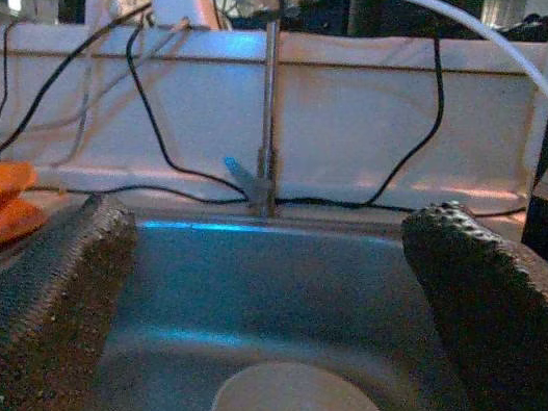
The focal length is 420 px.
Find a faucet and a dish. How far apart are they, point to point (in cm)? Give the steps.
Faucet: pixel (268, 98), depth ≈ 51.1 cm
Dish: pixel (301, 404), depth ≈ 40.6 cm
Offset across the image ≈ 32.2 cm
Depth offset = 51.1 - 40.6 = 10.5 cm
Total distance = sqrt(offset across the image^2 + depth offset^2) = sqrt(32.2^2 + 10.5^2) = 33.9 cm
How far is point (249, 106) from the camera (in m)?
0.55
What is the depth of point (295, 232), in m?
0.51
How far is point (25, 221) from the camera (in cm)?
45.6
